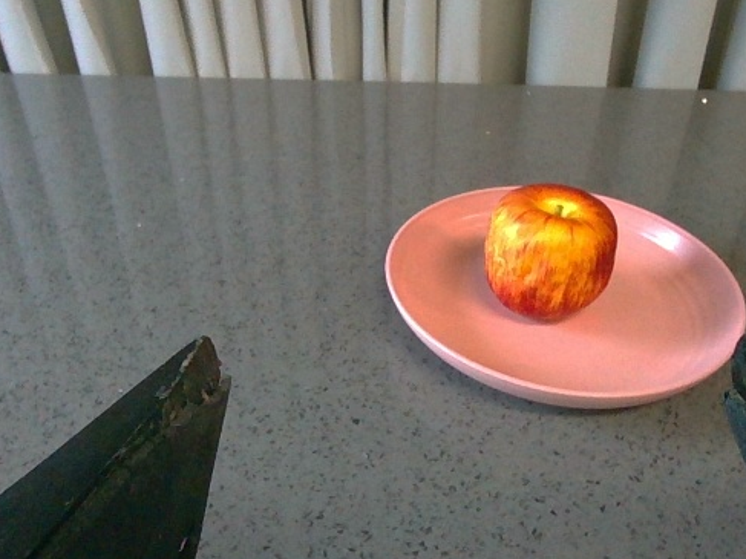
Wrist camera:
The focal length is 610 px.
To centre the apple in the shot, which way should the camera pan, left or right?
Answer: Right
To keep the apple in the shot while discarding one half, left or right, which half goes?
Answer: Left
